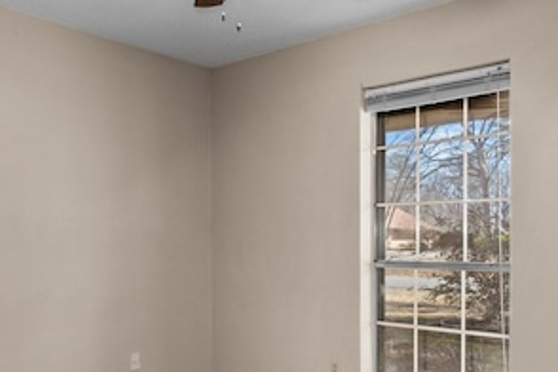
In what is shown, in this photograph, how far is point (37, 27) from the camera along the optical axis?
145 inches

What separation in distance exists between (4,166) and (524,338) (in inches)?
119

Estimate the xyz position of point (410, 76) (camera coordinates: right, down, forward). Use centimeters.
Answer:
(77, -62, 355)

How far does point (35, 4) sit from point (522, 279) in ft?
10.0

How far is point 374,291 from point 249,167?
130 centimetres

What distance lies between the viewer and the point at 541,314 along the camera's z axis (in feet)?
9.69

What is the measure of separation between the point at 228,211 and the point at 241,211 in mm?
142

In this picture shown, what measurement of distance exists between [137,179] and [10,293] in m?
1.14

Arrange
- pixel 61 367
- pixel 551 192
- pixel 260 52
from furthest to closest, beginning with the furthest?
1. pixel 260 52
2. pixel 61 367
3. pixel 551 192

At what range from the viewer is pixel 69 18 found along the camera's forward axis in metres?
3.69

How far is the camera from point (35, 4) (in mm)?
3486

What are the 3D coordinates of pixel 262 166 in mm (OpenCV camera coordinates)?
(-111, -129, 4275)

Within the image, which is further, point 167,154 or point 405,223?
point 167,154

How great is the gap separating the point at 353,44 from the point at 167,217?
175 cm

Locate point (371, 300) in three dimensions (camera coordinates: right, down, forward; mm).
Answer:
(586, 734, 3713)

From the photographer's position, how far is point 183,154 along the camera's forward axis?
445 cm

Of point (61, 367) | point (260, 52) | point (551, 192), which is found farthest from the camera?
point (260, 52)

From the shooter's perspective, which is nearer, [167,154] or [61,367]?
[61,367]

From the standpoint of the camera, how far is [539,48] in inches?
121

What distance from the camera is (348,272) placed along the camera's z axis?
3745mm

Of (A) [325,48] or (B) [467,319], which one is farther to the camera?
(A) [325,48]

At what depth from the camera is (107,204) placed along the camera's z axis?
3.95m

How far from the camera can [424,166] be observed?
143 inches
